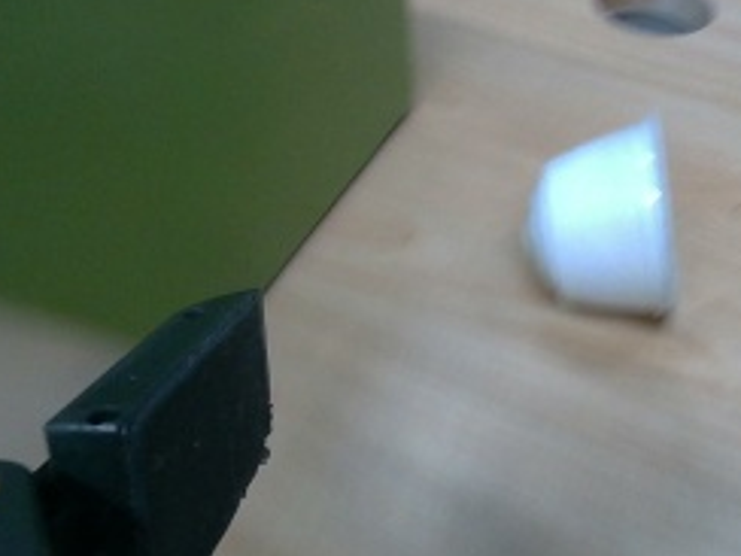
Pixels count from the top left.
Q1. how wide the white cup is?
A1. 3.7 cm

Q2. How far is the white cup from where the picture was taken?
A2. 16.2 cm

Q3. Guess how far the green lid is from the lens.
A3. 12.4 cm

